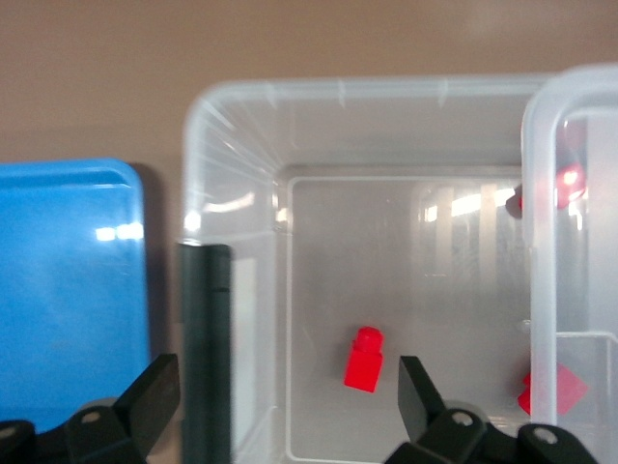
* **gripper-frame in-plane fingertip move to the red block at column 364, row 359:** right by 6.0 cm and down by 7.3 cm
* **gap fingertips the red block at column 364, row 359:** 21.2 cm
